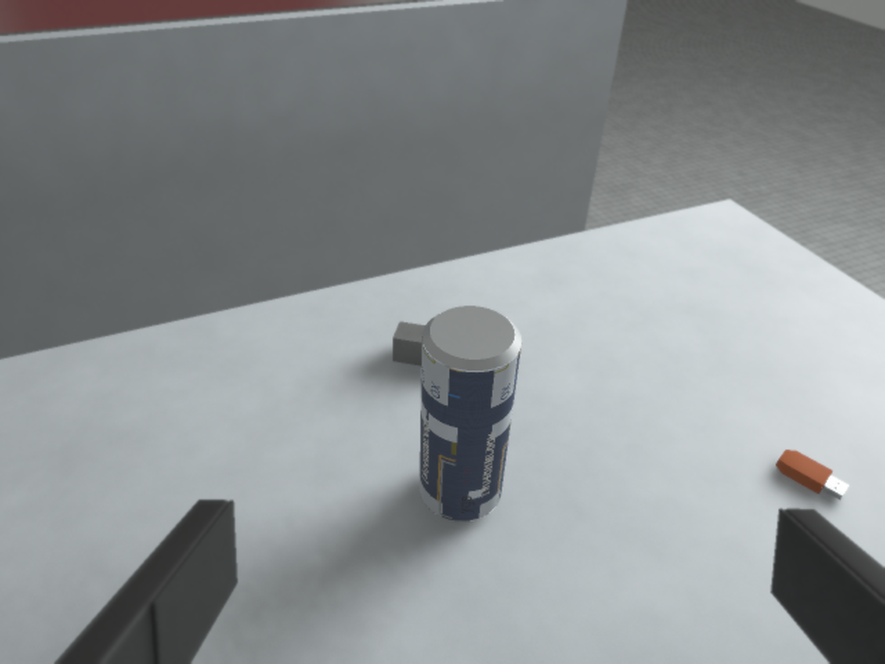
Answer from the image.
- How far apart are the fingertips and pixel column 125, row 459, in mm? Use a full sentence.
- The separation between the fingertips and pixel column 125, row 459 measures 402 millimetres.
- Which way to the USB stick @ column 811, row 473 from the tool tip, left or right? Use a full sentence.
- To line up with the USB stick @ column 811, row 473, the gripper must shift right.
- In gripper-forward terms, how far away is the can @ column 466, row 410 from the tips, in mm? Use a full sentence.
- The forward distance from the fingertips along the tool axis to the can @ column 466, row 410 is 231 millimetres.
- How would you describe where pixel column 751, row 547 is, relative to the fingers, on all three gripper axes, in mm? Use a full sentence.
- In the tool frame, pixel column 751, row 547 is offset from the fingertips by 173 millimetres right, 141 millimetres down and 277 millimetres forward.
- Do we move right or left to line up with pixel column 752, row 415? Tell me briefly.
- Measured against the claw, pixel column 752, row 415 lies right.
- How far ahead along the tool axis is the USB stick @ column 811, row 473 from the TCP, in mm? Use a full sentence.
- The gripper's remaining advance to be level with the USB stick @ column 811, row 473 is 318 millimetres.
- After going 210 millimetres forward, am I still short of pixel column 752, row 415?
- Yes.
